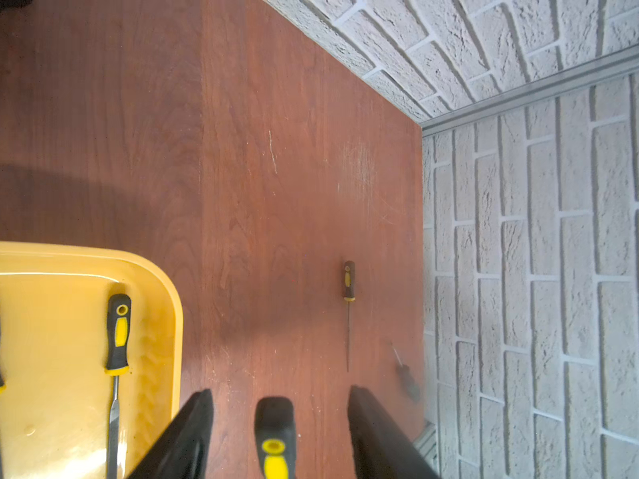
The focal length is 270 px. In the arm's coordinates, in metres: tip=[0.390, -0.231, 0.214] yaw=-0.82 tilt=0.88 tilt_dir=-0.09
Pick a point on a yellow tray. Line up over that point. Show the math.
Yellow tray: at (50, 285)
Spot straight below the gripper: (284, 396)
Gap right in the image ~ -0.060 m
Gap up in the image ~ 0.029 m
Image right, in the arm's axes = (cos(yaw), sin(yaw)) = (cos(-0.82), sin(-0.82)) = (0.682, -0.731)
Image up, in the arm's axes = (-sin(yaw), cos(yaw)) = (0.731, 0.682)
Move = gap right * image right + gap up * image up = -0.060 * (0.682, -0.731) + 0.029 * (0.731, 0.682) = (-0.020, 0.064) m
Target = tip + move = (0.390, -0.231) + (-0.020, 0.064) = (0.370, -0.167) m
Length of the move = sqrt((-0.020)**2 + 0.064**2) = 0.067 m
Already lined up (within 0.02 m)? 0.067 >= 0.02, so no
